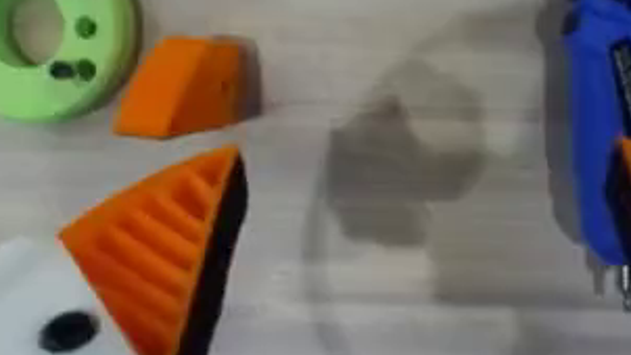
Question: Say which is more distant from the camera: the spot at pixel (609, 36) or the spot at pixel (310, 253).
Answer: The spot at pixel (310, 253) is farther.

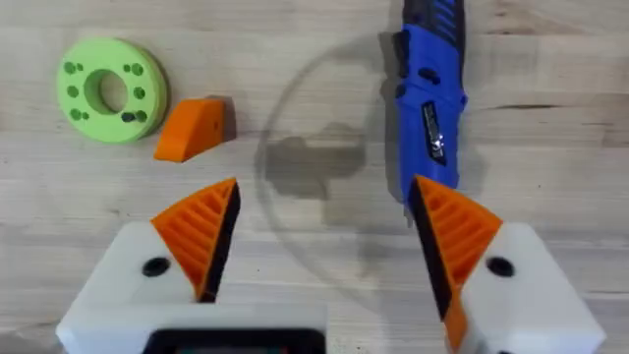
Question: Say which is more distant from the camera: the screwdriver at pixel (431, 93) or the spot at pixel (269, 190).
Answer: The spot at pixel (269, 190) is farther.

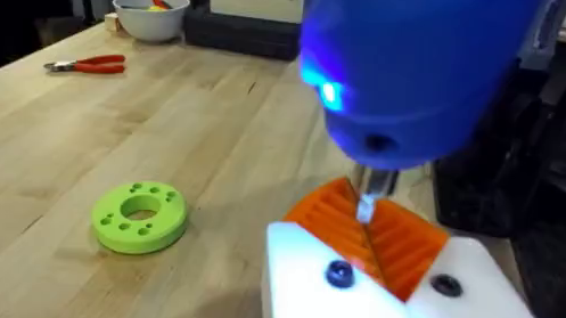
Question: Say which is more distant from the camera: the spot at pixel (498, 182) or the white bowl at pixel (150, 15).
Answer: The white bowl at pixel (150, 15) is farther.

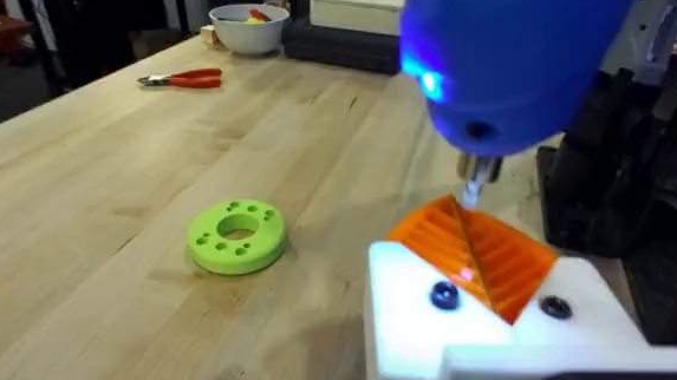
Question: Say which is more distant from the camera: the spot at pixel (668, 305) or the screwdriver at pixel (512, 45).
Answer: The spot at pixel (668, 305) is farther.

